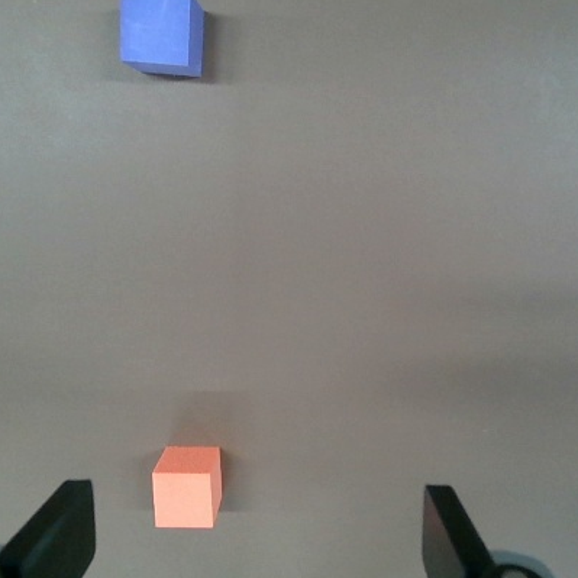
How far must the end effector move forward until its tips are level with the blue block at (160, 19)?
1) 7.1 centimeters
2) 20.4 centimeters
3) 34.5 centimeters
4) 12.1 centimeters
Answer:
3
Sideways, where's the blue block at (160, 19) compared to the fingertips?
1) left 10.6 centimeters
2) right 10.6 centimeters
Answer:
1
